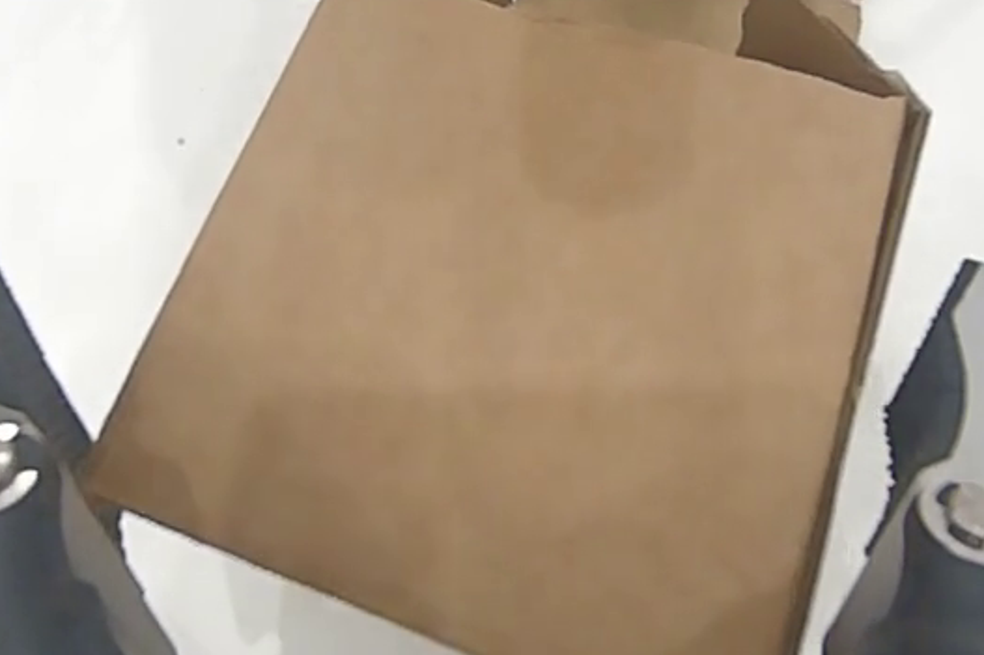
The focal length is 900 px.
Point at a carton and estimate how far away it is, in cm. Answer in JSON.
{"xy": [548, 292], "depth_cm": 9.7}
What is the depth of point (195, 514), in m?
0.095
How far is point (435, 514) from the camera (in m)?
0.091
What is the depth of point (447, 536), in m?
0.091
